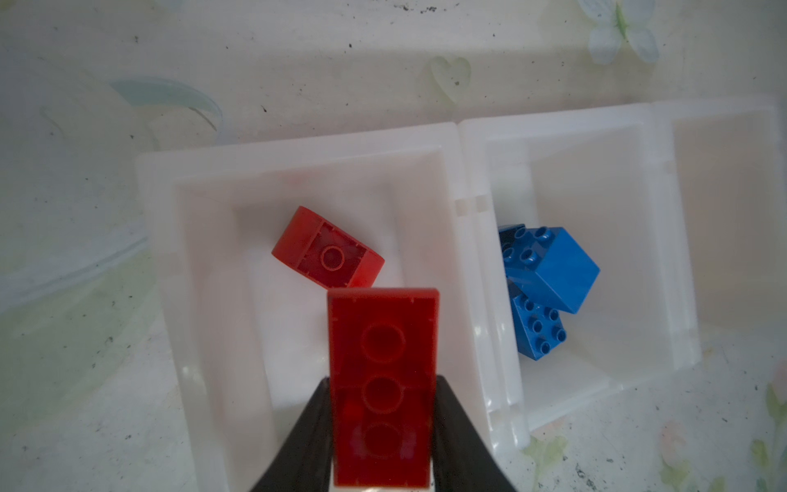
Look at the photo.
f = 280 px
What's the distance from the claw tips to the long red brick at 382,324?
33 millimetres.
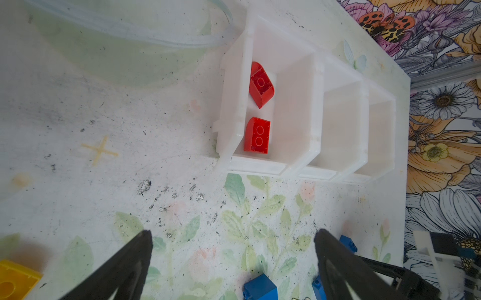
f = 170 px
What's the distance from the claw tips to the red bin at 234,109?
122 millimetres.
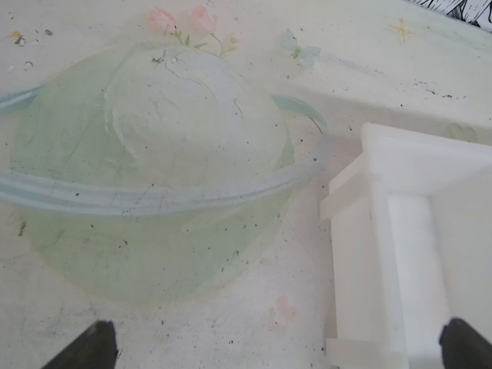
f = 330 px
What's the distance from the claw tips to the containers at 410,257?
206 millimetres.
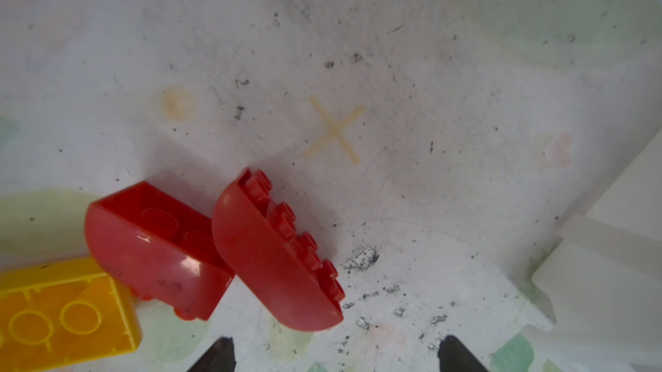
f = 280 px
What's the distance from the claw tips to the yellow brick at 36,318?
109 millimetres.
